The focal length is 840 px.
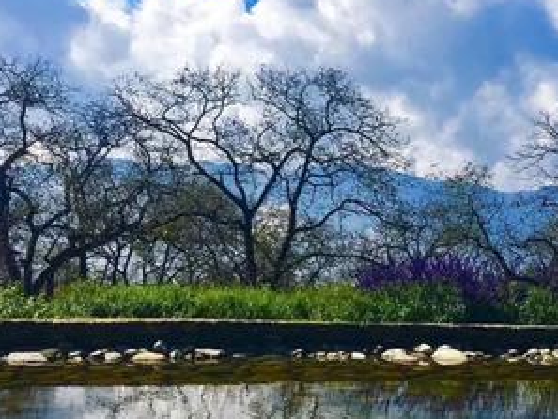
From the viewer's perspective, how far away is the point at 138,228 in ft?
64.9

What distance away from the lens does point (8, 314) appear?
13.7 metres

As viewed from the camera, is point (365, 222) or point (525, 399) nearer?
point (525, 399)

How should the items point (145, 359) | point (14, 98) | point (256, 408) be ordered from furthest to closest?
point (14, 98) > point (145, 359) > point (256, 408)

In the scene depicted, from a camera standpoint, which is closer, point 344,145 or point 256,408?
point 256,408

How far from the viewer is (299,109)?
1931cm

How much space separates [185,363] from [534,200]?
10985 mm

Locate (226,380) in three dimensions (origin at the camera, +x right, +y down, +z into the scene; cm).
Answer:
(-64, 212, 1055)

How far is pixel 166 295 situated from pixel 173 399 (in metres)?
5.21

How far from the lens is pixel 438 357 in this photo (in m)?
12.5

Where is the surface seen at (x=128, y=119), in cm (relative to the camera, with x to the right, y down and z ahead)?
(-339, -205, 1993)

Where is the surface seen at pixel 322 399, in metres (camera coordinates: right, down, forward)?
(0.48, 2.10, 9.30)

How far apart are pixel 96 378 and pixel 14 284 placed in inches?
263

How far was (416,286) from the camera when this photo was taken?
15.2 m

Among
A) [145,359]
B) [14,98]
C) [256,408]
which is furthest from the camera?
[14,98]

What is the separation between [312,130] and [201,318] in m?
6.89

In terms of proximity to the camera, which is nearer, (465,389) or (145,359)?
(465,389)

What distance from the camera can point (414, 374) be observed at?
11.1m

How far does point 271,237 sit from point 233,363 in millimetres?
12405

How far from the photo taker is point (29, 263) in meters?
19.3

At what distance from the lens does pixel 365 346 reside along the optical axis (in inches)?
515

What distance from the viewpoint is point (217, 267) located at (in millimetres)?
25112

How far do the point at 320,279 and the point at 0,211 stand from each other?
860 centimetres
